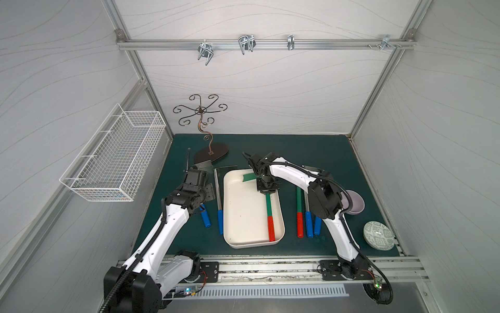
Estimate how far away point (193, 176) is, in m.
0.626
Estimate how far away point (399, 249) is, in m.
0.823
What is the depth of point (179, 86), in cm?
99.7
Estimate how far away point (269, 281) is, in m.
0.733
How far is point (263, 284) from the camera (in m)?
0.730
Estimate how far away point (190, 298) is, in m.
0.701
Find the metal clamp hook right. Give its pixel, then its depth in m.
(386, 42), 0.780 m
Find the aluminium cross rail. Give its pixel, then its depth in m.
(123, 44), 0.786 m
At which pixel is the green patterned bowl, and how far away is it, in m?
(378, 235), 0.836 m
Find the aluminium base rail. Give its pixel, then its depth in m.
(411, 269), 0.777 m
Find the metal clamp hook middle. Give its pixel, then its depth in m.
(246, 42), 0.783 m
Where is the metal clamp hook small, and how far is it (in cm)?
(291, 44), 79.3 cm
